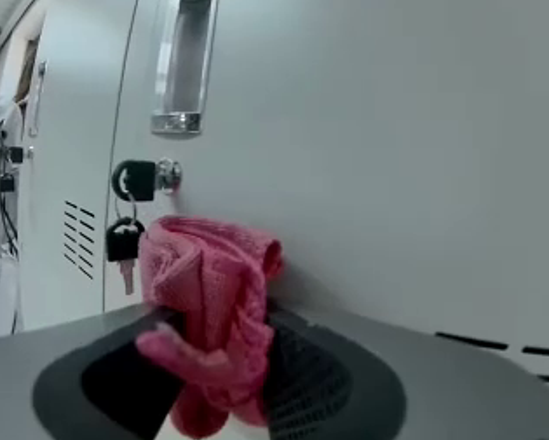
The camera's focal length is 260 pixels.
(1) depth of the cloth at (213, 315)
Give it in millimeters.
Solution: It's 92 millimeters away.
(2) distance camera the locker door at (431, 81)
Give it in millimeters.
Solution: It's about 82 millimeters away.
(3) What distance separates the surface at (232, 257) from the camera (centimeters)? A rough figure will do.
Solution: 10 centimeters.
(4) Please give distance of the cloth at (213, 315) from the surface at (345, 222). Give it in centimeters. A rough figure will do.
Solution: It comes to 6 centimeters.
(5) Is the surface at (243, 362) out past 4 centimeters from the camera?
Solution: Yes
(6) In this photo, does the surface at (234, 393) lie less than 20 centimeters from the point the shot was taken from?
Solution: Yes
